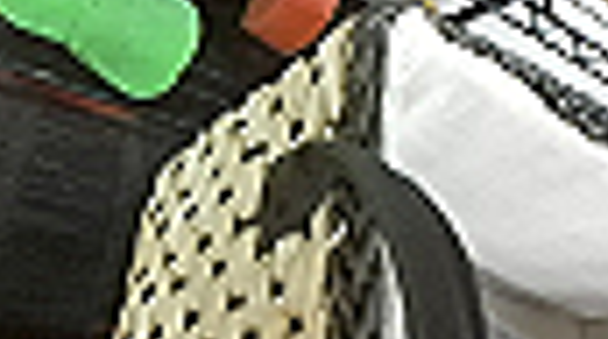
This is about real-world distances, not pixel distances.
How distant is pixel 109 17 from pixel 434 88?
1.310 feet

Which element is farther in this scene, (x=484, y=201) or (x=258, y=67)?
(x=258, y=67)

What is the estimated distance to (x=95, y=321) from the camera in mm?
728

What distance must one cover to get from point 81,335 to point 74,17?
14.28 inches

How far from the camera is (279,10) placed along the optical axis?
75.0 centimetres

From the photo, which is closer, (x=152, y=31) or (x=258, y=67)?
(x=152, y=31)

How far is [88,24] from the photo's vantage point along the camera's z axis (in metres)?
0.57

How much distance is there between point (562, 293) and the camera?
1.438 feet

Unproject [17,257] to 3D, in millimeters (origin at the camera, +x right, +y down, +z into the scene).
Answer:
(-314, 97, 694)

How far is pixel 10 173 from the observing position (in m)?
0.71

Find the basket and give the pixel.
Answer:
[250,335]

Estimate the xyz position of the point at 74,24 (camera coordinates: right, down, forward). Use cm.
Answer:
(-20.2, -12.8, 55.9)

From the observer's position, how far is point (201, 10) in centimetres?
93.1

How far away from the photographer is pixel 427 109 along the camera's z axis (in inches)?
11.21

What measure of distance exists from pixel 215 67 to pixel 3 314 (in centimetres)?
43.9

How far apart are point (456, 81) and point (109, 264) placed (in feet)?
1.93

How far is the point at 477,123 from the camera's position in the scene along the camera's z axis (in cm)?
29.3

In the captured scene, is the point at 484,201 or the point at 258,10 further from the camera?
the point at 258,10
